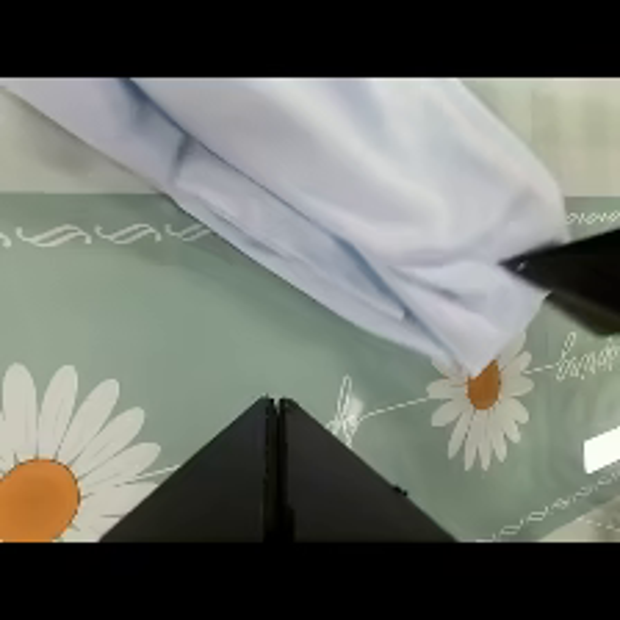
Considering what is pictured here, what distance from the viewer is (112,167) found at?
30.3 cm

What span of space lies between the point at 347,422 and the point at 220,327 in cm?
10.4

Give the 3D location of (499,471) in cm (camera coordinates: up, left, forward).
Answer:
(-11.0, -15.4, 48.5)

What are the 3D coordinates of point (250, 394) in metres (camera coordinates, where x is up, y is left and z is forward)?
(-0.039, 0.020, 0.350)

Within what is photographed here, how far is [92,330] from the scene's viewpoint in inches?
11.73

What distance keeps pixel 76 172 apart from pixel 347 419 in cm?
20.4

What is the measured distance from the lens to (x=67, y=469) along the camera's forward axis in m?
0.29

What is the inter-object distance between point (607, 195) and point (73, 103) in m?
0.47

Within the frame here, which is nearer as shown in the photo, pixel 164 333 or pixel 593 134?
pixel 164 333

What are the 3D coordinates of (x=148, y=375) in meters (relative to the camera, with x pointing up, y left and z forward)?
(-0.026, 0.067, 0.314)

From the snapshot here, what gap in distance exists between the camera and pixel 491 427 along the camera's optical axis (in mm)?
479

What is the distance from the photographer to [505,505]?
0.49m

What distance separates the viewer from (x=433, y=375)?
440 mm

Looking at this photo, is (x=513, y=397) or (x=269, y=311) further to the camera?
(x=513, y=397)

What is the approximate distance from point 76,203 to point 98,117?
0.04m

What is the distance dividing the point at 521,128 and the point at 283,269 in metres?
0.26

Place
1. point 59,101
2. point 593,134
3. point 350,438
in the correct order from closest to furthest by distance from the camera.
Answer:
point 59,101
point 350,438
point 593,134

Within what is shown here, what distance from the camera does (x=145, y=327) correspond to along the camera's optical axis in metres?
0.31

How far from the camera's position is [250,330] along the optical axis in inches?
13.78

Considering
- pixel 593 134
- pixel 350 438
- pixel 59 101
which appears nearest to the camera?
pixel 59 101

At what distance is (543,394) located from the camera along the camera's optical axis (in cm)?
52.0

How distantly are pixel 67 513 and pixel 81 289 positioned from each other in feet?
0.32

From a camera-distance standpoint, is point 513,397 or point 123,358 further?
point 513,397
